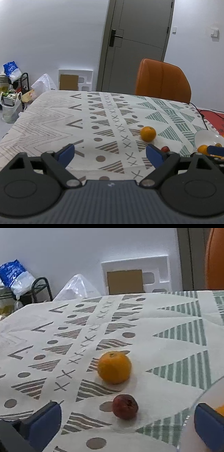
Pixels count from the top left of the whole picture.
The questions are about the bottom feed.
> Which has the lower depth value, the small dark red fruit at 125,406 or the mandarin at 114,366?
Of the mandarin at 114,366 and the small dark red fruit at 125,406, the one nearer the lens is the small dark red fruit.
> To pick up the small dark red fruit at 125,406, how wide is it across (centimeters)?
Edge to edge, the small dark red fruit at 125,406 spans 2.5 centimeters.
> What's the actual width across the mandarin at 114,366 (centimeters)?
The true width of the mandarin at 114,366 is 3.9 centimeters.
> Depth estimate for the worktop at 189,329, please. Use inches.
The z-distance from the camera to the worktop at 189,329 is 14.3 inches.
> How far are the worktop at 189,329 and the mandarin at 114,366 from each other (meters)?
The distance separating the worktop at 189,329 and the mandarin at 114,366 is roughly 0.138 meters.
